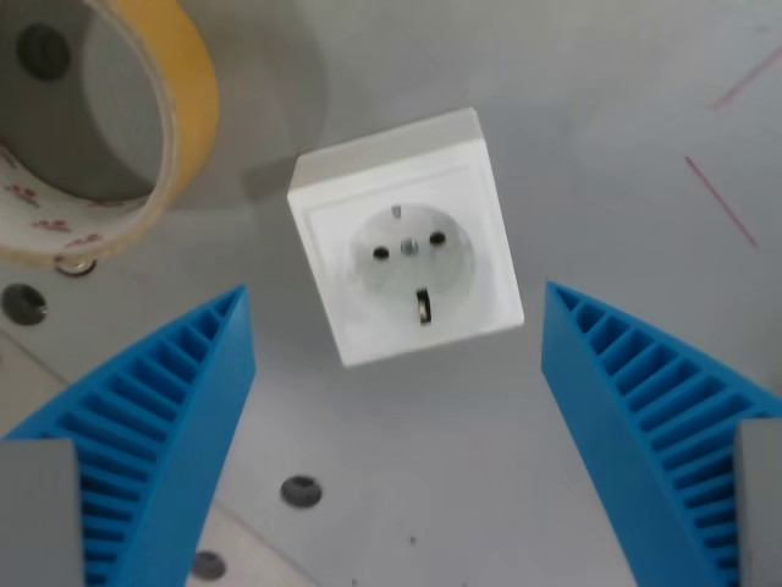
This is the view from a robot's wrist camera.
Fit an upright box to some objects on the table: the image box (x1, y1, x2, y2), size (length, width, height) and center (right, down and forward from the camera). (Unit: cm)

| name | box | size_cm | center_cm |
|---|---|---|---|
| white power socket | [288, 109, 524, 366] | [6.3, 6.0, 5.0] | [0.6, -2.1, 24.8] |

